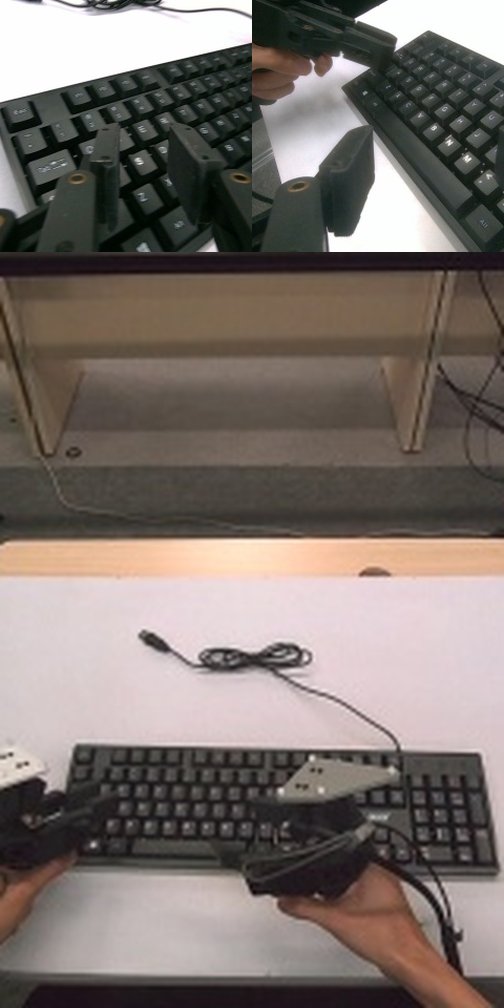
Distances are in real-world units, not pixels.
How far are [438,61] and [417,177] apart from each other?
0.409ft

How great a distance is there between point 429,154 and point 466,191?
0.127 ft

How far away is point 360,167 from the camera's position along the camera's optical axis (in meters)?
0.080

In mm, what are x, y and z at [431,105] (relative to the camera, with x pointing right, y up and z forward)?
(46, 18, 192)

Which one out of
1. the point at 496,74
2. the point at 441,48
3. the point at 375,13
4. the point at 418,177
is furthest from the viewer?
the point at 375,13

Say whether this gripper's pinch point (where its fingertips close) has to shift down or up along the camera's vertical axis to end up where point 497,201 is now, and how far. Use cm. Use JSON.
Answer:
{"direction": "down", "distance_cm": 3.9}

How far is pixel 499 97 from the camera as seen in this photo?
16.8 cm

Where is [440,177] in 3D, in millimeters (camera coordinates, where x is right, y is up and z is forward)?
(42, -35, 149)

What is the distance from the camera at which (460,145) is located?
15.6 cm

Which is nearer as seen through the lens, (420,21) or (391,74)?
(391,74)

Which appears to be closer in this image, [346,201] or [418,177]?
[346,201]

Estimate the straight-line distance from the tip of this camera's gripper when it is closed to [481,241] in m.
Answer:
0.064

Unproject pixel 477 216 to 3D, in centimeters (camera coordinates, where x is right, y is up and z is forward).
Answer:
(5.7, -5.3, 12.4)

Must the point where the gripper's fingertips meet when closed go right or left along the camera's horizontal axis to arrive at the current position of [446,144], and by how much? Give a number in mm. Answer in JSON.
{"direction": "right", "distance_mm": 24}

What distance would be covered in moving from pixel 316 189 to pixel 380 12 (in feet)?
1.323

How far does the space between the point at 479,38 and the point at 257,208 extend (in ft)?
3.785

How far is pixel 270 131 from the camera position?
0.286 meters

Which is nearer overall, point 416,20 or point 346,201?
point 346,201

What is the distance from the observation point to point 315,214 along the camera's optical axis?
58 millimetres

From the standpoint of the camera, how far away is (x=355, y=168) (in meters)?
0.076

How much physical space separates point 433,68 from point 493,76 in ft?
0.199

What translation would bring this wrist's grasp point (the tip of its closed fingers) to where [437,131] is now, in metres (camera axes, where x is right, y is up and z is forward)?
(0.019, 0.002, 0.062)

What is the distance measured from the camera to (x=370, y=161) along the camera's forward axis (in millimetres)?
92

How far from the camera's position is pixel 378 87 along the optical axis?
23.6 cm

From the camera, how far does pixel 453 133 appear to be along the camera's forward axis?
0.553 ft

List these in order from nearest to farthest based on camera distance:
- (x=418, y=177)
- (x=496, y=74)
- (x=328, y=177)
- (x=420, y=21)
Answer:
(x=328, y=177) < (x=418, y=177) < (x=496, y=74) < (x=420, y=21)

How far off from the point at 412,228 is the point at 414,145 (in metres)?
0.059
